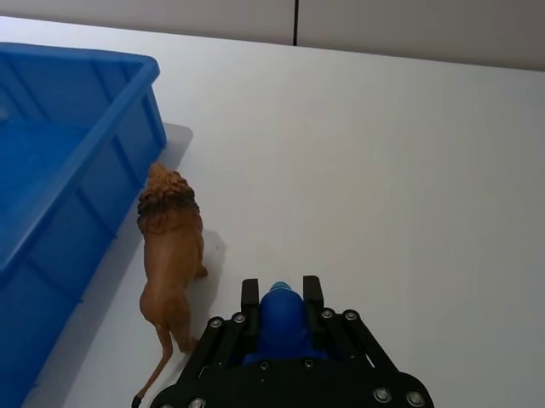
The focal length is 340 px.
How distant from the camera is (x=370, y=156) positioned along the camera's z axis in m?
0.290

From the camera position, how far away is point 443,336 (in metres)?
0.198

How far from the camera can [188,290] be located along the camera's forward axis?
0.706 feet

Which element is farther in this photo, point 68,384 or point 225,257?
point 225,257

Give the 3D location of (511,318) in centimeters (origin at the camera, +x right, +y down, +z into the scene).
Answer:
(14.8, 7.0, 20.5)

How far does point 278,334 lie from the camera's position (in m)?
0.151

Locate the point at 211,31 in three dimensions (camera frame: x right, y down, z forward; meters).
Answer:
(-0.075, -0.219, 0.420)

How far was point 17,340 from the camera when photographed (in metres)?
0.162

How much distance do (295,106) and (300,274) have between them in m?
0.179

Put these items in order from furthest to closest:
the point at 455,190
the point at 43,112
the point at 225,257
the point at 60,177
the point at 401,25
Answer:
the point at 401,25, the point at 43,112, the point at 455,190, the point at 225,257, the point at 60,177

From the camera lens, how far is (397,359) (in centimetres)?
19.0

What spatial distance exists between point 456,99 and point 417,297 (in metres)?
0.228

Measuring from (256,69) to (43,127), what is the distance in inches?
8.60

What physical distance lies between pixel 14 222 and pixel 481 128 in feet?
1.311

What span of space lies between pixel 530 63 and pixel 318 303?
1.294ft

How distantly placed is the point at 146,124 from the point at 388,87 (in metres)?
0.245

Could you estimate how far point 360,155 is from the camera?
0.956 feet

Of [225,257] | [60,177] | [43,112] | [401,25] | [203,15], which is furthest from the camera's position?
[203,15]

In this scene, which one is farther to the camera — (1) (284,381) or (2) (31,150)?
(2) (31,150)

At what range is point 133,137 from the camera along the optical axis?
238mm

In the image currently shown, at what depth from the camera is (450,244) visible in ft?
0.778

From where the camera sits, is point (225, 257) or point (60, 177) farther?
point (225, 257)

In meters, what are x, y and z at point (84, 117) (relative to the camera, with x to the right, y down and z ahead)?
(-0.166, -0.078, 0.297)
